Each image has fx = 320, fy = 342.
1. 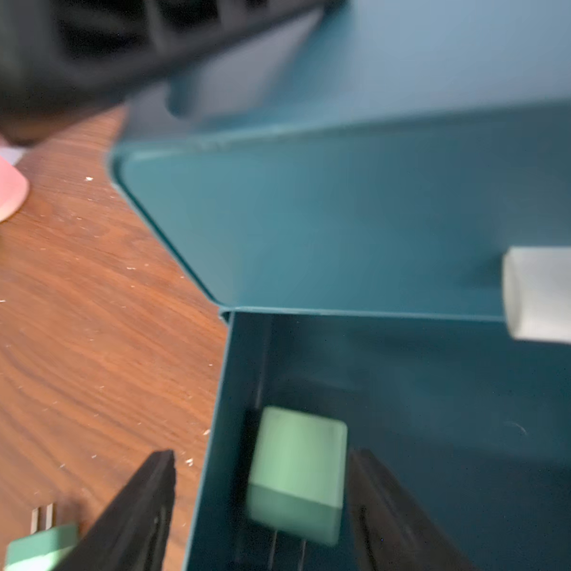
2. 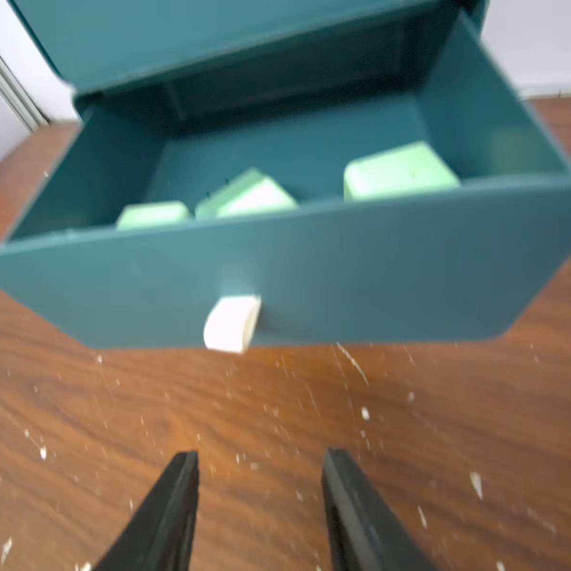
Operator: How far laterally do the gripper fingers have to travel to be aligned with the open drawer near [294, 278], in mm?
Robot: The lateral offset of the open drawer near [294, 278] from the gripper fingertips is 15 mm right.
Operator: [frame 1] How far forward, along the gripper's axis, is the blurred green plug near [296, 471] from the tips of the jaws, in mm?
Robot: The remaining forward travel before the fingers are even with the blurred green plug near [296, 471] is 28 mm.
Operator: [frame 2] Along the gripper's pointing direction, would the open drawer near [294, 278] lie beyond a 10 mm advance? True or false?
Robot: True.
